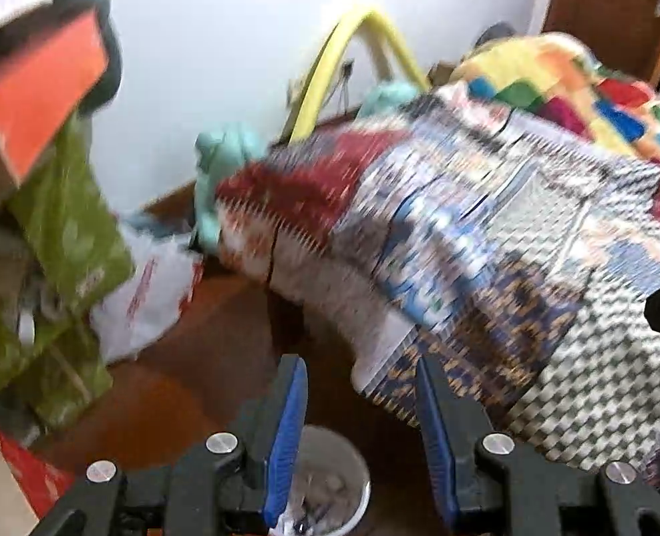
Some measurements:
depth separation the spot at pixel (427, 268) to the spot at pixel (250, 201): 5.0 in
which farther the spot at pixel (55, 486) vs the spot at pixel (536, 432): the spot at pixel (55, 486)
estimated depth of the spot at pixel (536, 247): 19.3 in
